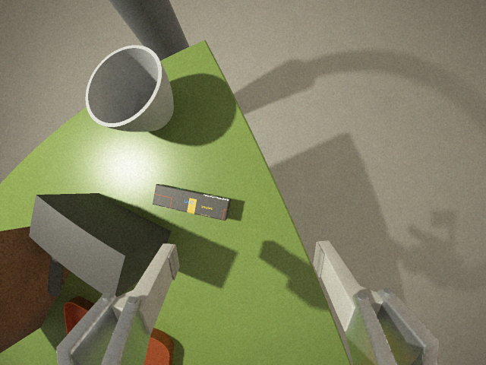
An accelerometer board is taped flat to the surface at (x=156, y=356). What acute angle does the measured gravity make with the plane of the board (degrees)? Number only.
90
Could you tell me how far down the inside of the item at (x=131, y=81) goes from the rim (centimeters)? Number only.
7.2
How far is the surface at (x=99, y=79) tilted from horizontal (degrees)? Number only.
86
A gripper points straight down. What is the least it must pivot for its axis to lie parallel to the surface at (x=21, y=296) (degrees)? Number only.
0
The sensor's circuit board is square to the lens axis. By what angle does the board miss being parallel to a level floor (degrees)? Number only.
2
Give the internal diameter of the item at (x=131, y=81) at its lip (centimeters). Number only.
7.2
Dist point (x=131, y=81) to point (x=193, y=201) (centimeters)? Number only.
14.6
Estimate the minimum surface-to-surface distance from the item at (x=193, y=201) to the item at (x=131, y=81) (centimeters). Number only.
5.5
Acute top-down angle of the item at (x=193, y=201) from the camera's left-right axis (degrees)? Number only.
11
